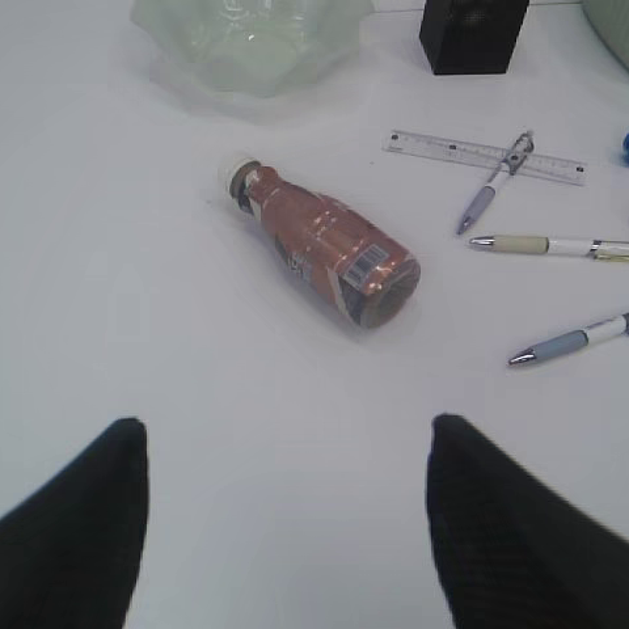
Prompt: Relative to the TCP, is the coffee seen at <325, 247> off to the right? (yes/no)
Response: Yes

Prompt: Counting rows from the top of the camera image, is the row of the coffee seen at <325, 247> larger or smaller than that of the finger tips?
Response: Smaller

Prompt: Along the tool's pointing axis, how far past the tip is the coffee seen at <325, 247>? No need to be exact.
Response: Around 11 inches

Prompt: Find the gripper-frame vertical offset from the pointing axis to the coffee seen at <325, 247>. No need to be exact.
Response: 2 inches down

